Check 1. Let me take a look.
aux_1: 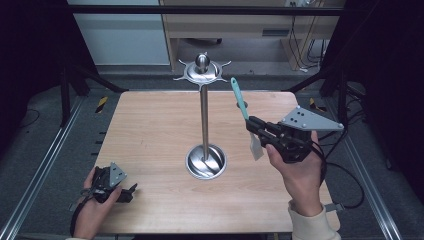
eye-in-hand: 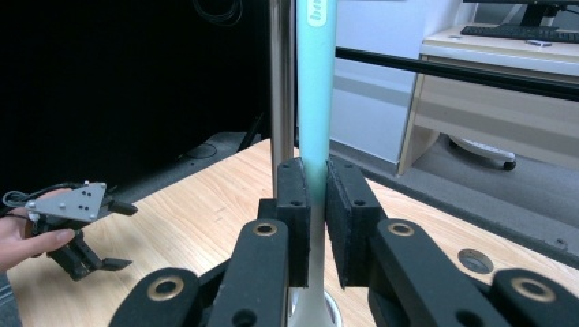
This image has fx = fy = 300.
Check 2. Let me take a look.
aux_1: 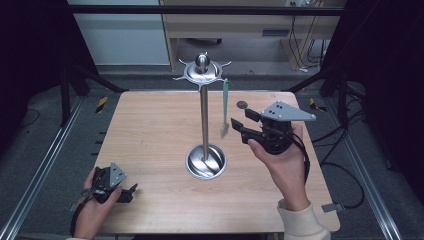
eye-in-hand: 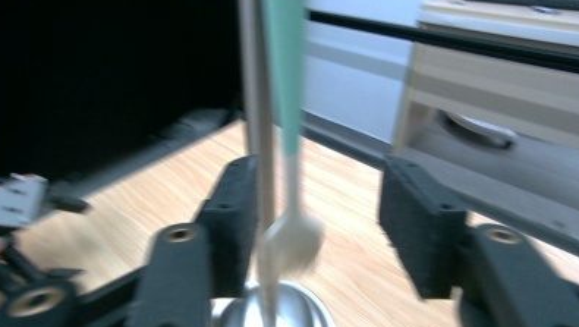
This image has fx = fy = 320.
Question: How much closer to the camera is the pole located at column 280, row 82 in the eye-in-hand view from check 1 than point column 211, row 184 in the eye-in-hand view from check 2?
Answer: 0.37m

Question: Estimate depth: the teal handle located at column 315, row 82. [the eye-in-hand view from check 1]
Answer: 0.09m

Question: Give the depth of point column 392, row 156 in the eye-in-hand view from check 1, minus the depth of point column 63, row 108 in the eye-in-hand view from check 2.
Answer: 0.38m

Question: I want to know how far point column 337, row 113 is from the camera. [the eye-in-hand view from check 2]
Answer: 1.84m

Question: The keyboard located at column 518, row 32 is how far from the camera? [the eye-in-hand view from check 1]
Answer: 1.32m

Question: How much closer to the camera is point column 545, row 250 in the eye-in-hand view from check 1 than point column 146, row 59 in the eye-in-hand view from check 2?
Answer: 0.27m

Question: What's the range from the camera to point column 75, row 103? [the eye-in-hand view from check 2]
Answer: 1.37m

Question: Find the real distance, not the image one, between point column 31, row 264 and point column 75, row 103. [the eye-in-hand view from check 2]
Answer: 1.26m

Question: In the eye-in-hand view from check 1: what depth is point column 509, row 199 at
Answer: 1.56m

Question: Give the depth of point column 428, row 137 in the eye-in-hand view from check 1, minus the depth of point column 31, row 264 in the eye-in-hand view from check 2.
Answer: 1.53m

